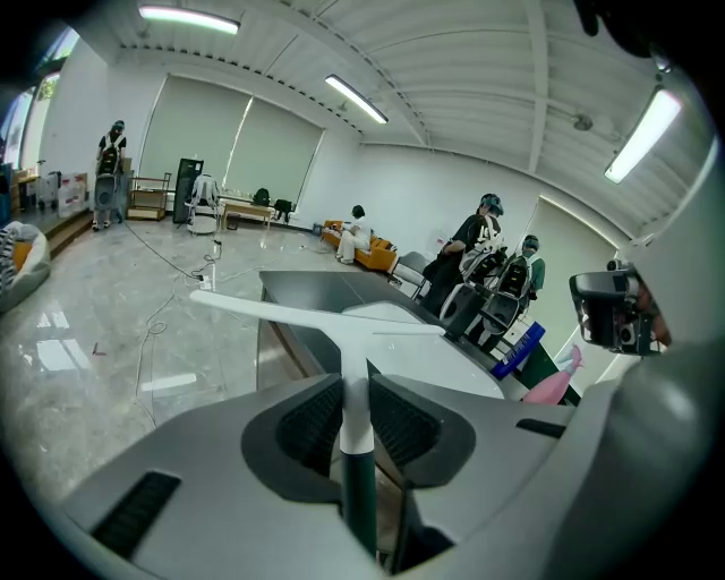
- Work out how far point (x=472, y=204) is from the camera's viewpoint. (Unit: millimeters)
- Maybe 2460 millimeters.
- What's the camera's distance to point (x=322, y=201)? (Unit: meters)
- Close to 4.352 meters.
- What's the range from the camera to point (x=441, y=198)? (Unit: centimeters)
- Somewhere near 280.8 centimeters.
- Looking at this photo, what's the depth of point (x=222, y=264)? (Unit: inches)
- Close to 65.9 inches.
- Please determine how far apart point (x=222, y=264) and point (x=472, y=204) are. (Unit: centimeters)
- ~381.2 centimeters
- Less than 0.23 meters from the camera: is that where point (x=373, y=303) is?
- No.
